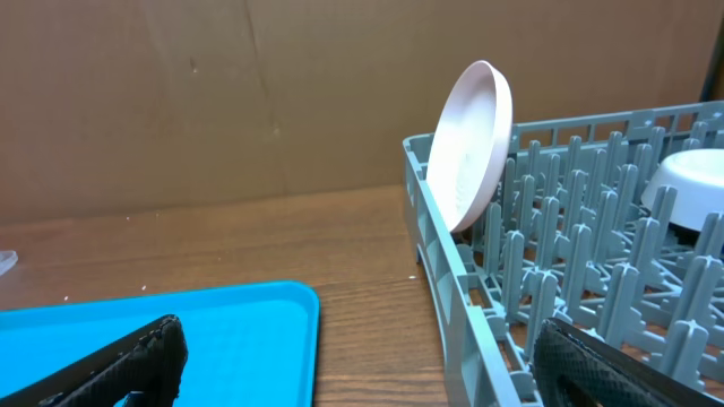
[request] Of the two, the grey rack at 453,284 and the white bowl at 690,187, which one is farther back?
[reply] The white bowl.
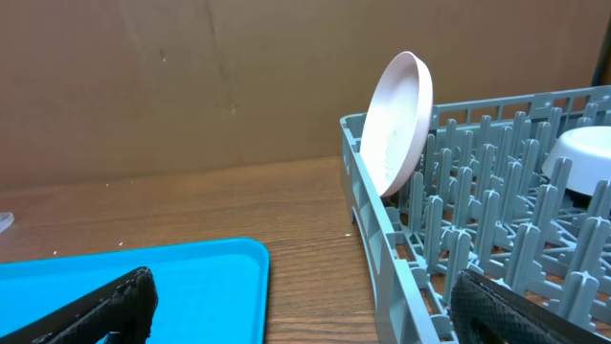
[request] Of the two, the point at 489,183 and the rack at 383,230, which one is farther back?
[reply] The point at 489,183.
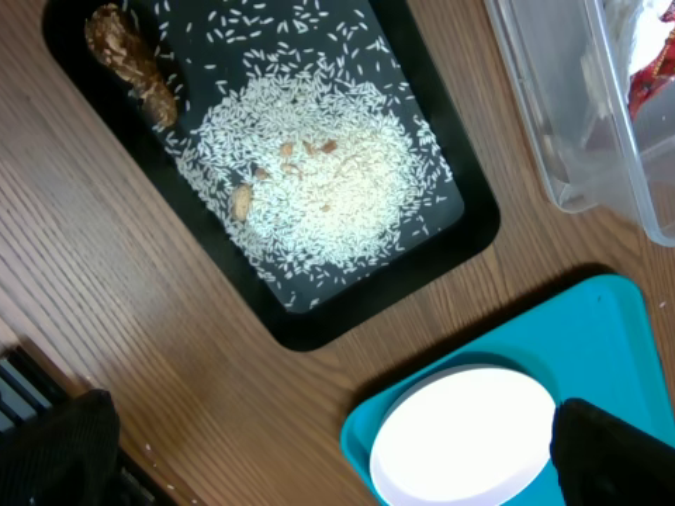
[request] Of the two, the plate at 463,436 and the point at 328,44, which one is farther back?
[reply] The plate at 463,436.
